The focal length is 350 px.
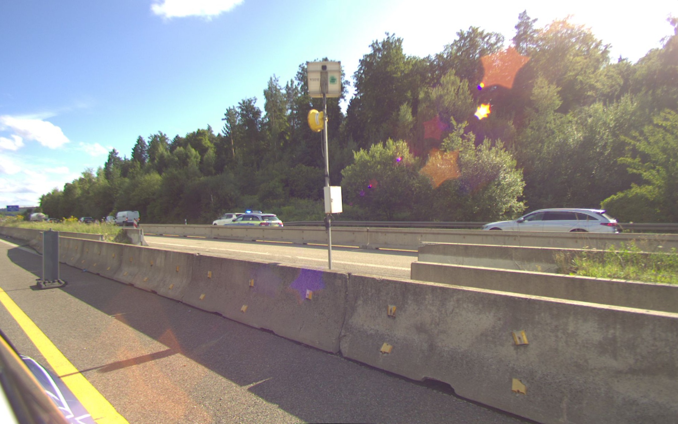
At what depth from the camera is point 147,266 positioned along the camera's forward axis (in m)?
7.33

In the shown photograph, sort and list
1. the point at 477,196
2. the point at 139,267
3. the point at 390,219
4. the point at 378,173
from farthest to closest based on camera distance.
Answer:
1. the point at 390,219
2. the point at 378,173
3. the point at 477,196
4. the point at 139,267

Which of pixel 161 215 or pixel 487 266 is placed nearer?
pixel 487 266

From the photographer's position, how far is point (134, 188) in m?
69.8

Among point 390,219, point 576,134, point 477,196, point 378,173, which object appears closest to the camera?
point 477,196

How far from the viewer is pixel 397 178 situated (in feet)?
96.2

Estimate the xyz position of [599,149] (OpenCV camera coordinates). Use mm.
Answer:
(26111, -5805, 34568)

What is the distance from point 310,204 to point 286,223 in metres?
27.7

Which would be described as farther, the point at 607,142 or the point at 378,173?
the point at 607,142

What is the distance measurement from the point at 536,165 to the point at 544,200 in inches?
163

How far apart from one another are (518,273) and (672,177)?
70.1 ft

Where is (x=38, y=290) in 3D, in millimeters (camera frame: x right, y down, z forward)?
(-6215, 1631, 7415)

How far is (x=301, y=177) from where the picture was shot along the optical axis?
179ft

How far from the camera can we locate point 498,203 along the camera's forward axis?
78.9 ft

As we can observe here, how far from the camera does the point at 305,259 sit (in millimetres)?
10807

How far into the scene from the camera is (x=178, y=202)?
59.8 m

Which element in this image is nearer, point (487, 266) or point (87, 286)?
point (487, 266)

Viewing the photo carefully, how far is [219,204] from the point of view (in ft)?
170

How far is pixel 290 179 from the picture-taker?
54.6 metres

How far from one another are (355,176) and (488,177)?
11471 mm

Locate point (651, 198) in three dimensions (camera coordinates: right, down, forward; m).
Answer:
(17.40, -0.66, 19.30)

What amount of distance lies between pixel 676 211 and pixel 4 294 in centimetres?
2761

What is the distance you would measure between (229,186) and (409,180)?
35.3 meters
